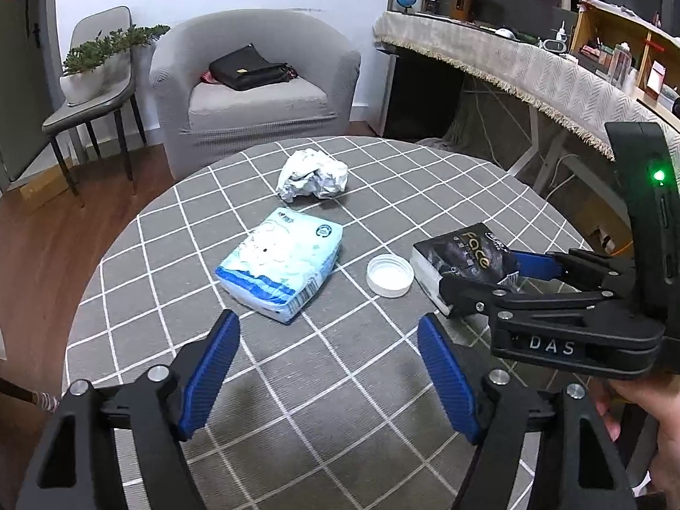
Question: Can I get the width of the white plastic lid at x=389, y=274, in millimeters?
Answer: 32 millimetres

Question: Measure the straight-line distance from the light-blue tissue pack at x=285, y=261 to the white plastic lid at x=389, y=274. In millimeters, please.
Answer: 69 millimetres

Question: Depth estimate for the grey armchair at x=207, y=122, please. In millimeters, please.
Answer: 850 millimetres

